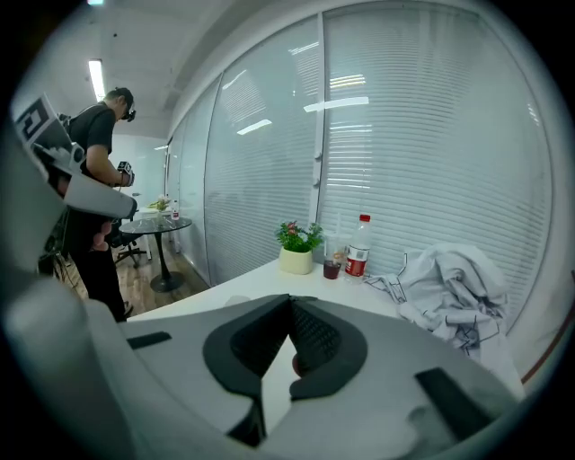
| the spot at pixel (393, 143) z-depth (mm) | 346 |
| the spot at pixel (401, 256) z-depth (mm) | 383 |
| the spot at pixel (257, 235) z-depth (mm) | 773 |
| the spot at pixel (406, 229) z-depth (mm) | 367 |
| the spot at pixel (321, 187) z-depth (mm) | 516 |
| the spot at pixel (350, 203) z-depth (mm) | 468 |
